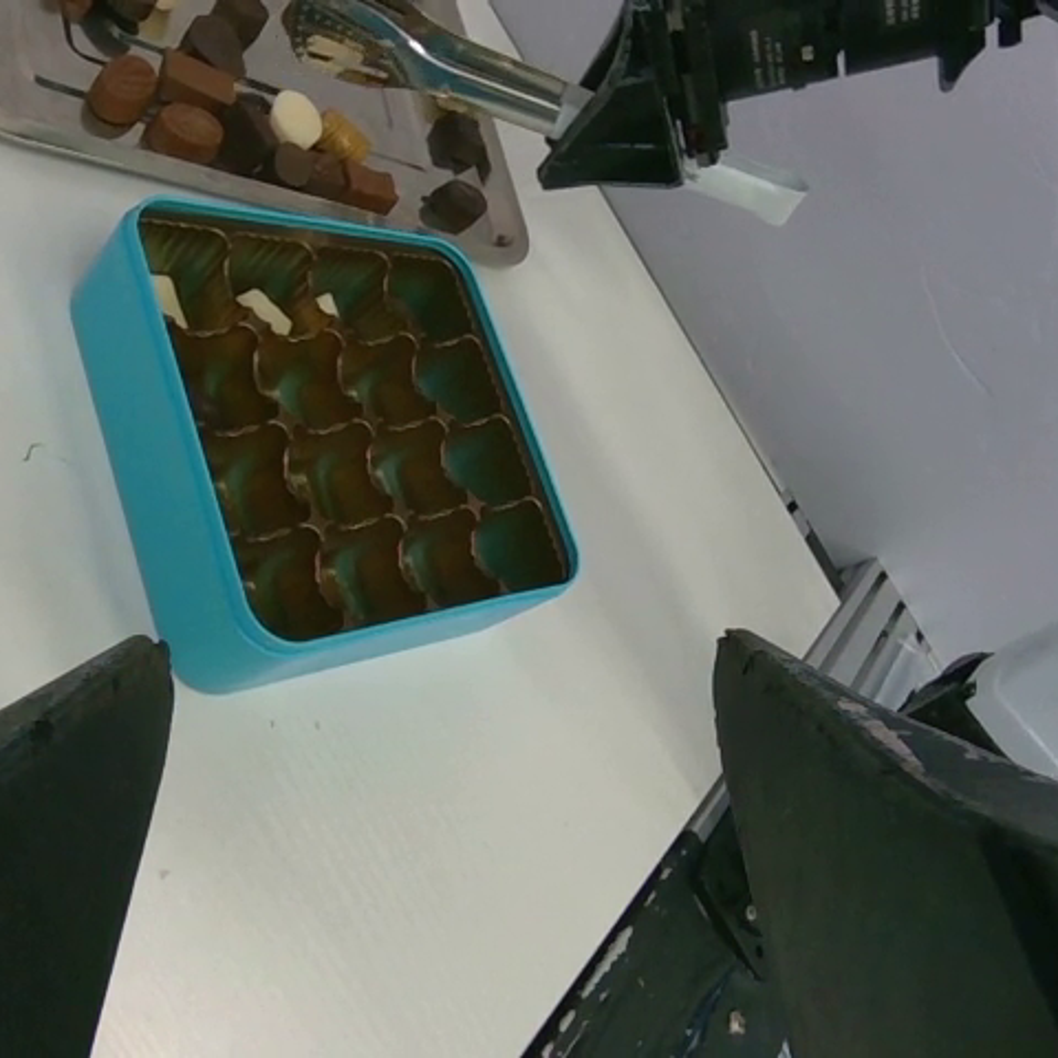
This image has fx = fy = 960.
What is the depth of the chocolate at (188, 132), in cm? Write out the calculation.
Physical span ≈ 3.2 cm
Edges: (153, 120), (221, 145)
Apparent span = √((221 − 153)² + (145 − 120)²) = 72 px
Distance = focal length × physical span ÷ apparent span = 960 × 3.2 ÷ 72 = 42.7 cm
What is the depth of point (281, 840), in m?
0.357
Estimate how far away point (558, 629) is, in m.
0.504
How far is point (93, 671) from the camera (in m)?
0.123
